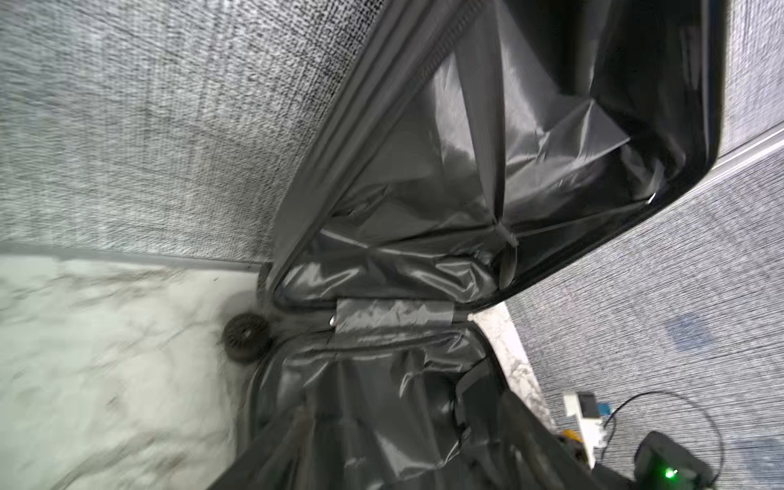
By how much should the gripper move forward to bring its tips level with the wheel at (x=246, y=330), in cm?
Something like 21.6 cm.
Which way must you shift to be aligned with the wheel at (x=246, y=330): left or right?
Left!
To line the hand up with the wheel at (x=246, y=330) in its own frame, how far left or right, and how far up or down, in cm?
It's 20.2 cm to the left and 17.0 cm down.
